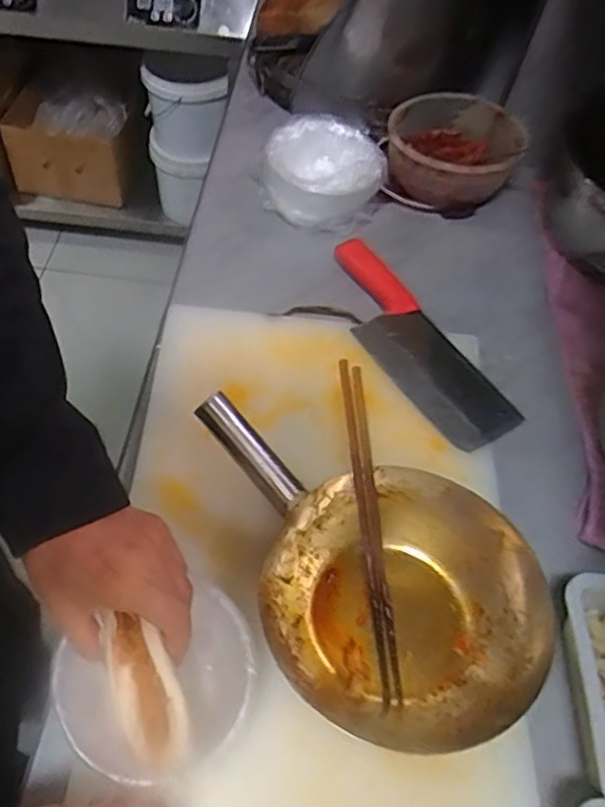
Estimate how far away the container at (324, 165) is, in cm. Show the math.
Endpoints: (261, 171), (387, 171)
Physical span ≈ 16.8 cm
Apparent span = 387 - 261 = 126 px
Focal length ≈ 640 px
Depth = focal length · physical span / apparent span = 640 · 16.8 / 126 = 85.3 cm
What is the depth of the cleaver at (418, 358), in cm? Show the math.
Endpoints: (335, 250), (503, 436)
Physical span ≈ 28.3 cm
Apparent span = √((503 - 335)² + (436 - 250)²) = 251 px
Depth = focal length · physical span / apparent span = 640 · 28.3 / 251 = 72.2 cm
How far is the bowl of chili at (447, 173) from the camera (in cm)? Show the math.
Endpoints: (385, 150), (525, 150)
Physical span ≈ 19.1 cm
Apparent span = 525 - 385 = 140 px
Depth = focal length · physical span / apparent span = 640 · 19.1 / 140 = 87.3 cm
